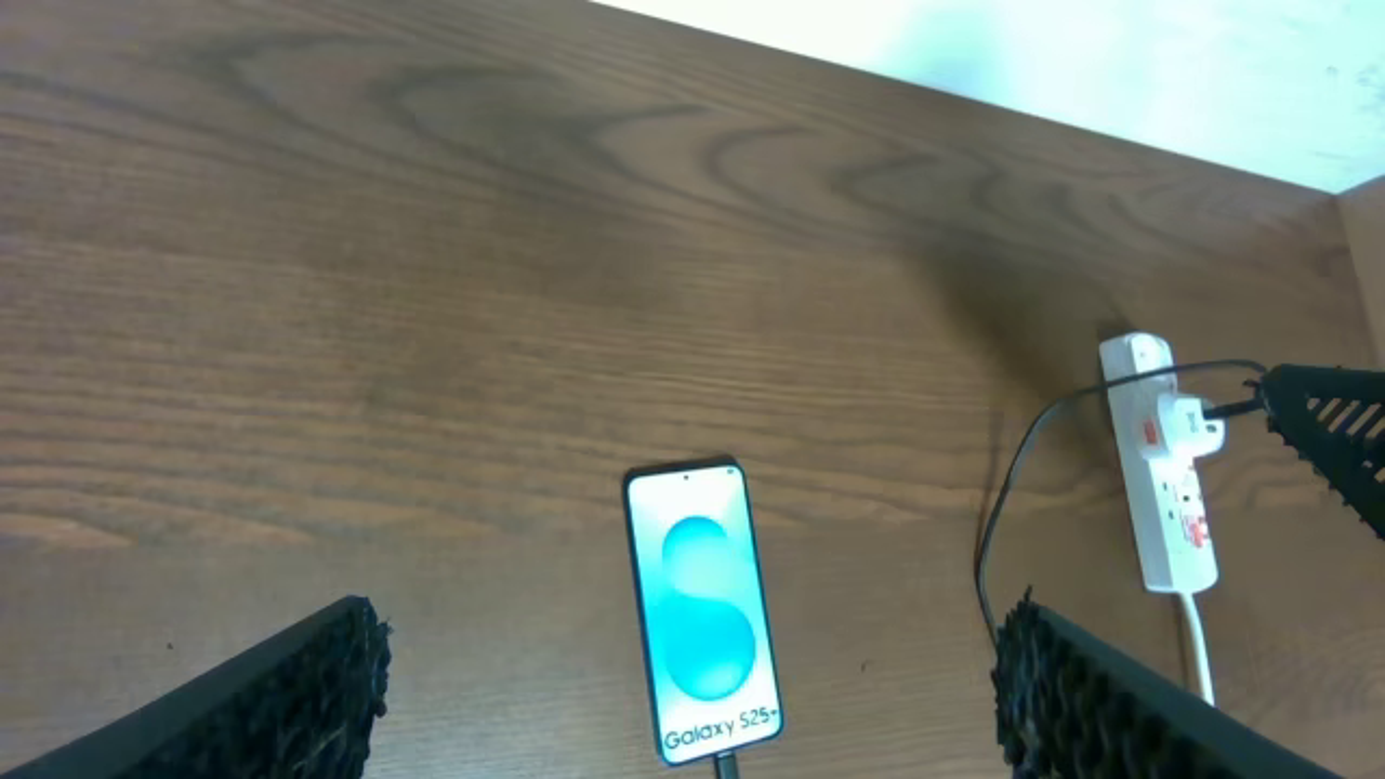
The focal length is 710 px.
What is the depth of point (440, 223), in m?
0.399
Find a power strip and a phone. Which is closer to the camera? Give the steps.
Power strip: pixel (1161, 485), depth: about 54.4 cm
Phone: pixel (700, 591), depth: about 40.0 cm
Comparison: 40.0 < 54.4
Closer: phone
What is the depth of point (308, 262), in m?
0.367
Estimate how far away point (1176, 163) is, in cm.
70.4
